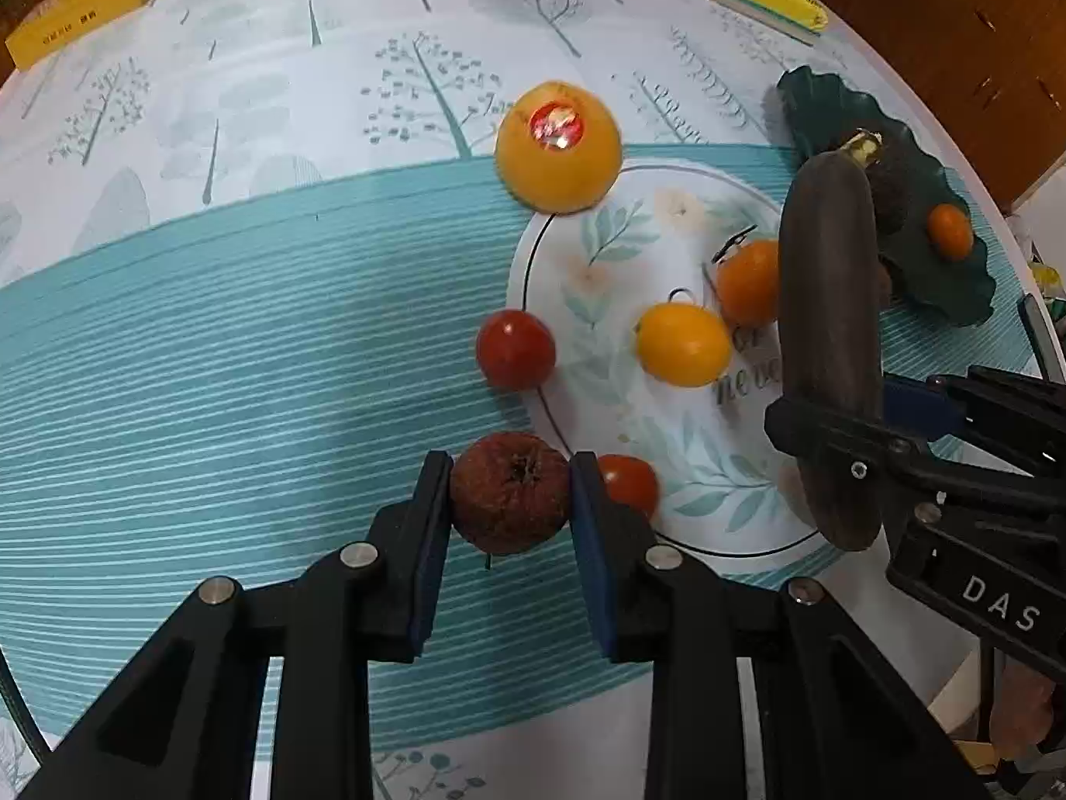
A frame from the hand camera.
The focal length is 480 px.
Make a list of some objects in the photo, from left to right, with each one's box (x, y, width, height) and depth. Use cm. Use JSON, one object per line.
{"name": "red tomato", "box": [475, 309, 82, 82], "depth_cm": 15.2}
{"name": "yellow tomato", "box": [495, 81, 128, 132], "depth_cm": 16.7}
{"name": "red tomato", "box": [598, 454, 62, 64], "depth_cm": 14.0}
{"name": "yellow tomato", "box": [636, 303, 96, 84], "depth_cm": 15.9}
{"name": "small orange fruit", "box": [716, 239, 63, 88], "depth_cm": 17.4}

